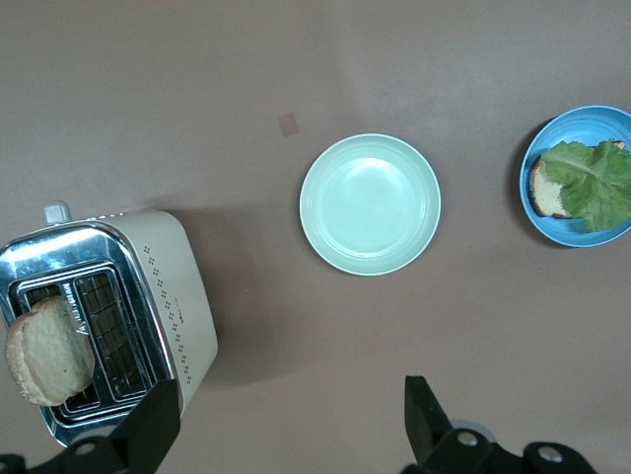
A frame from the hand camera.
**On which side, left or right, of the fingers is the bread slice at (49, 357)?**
left

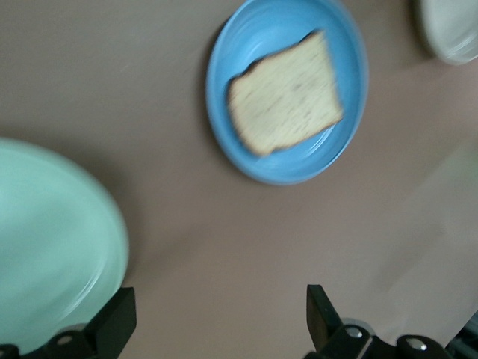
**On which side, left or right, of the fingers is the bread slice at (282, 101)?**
right

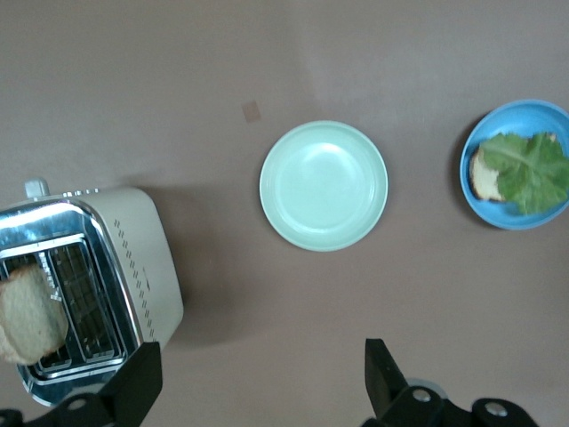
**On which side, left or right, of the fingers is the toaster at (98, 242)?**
left

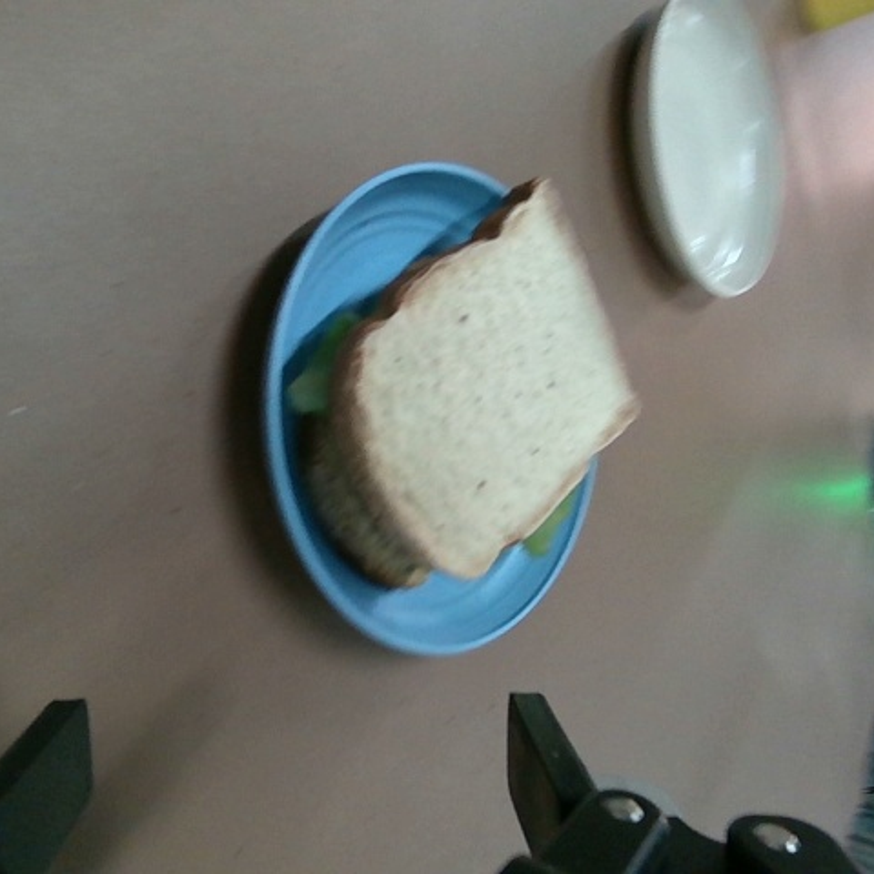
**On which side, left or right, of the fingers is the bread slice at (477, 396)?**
right

